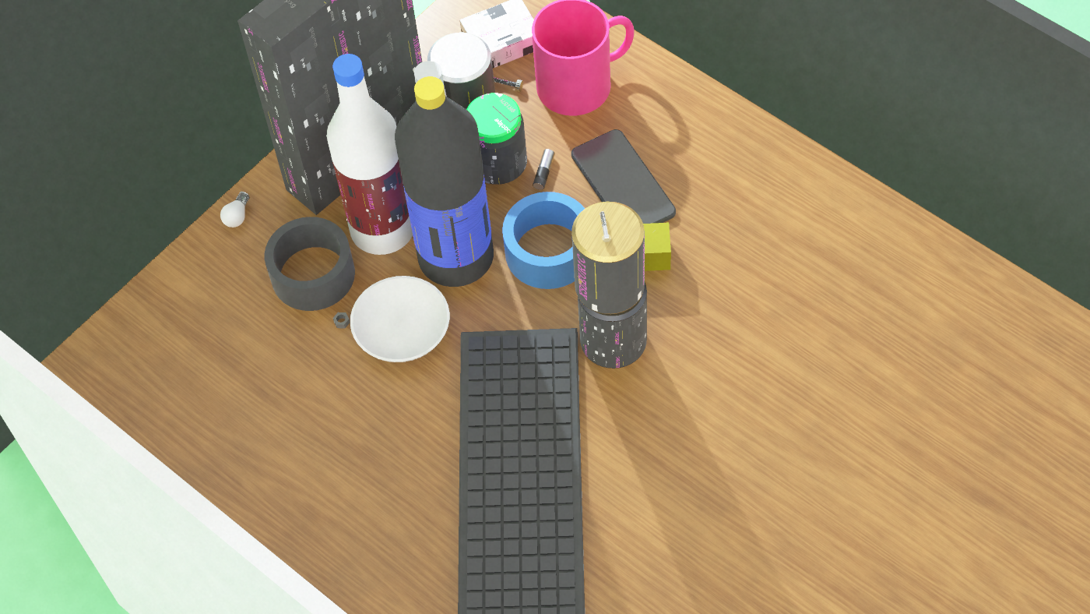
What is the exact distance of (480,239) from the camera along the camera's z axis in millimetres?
2104

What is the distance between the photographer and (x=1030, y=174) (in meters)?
2.328

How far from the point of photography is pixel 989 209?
95.98 inches

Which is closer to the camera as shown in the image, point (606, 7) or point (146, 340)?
point (146, 340)

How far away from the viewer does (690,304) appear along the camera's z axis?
2131mm

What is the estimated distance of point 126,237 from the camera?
2.707 m

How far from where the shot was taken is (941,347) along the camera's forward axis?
208.8cm

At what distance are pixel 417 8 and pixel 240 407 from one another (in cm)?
123.2

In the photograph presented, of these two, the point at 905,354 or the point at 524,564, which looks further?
the point at 905,354

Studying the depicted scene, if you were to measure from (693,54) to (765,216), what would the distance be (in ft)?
1.758

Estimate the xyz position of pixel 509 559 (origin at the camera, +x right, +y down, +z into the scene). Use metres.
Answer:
(-0.037, 0.262, 1.962)

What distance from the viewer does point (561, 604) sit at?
1.934m

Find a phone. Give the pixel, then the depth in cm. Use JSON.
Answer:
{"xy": [622, 177], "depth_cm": 221.5}

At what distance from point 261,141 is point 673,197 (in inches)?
34.27

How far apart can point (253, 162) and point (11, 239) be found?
467 millimetres

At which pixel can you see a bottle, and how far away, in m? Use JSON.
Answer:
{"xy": [444, 187], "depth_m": 1.989}

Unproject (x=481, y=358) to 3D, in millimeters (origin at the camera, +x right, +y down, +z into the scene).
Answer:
(-70, 56, 2088)

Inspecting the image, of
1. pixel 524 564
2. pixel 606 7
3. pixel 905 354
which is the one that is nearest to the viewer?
pixel 524 564

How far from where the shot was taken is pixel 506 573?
1958 mm
